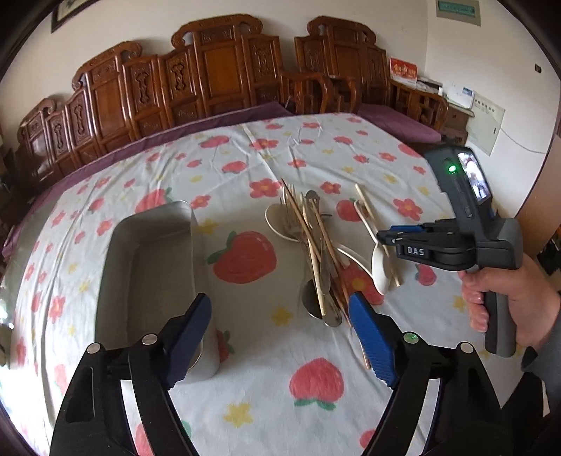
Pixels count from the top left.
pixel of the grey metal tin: 151,267
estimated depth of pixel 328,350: 183 mm.
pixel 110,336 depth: 154 mm.
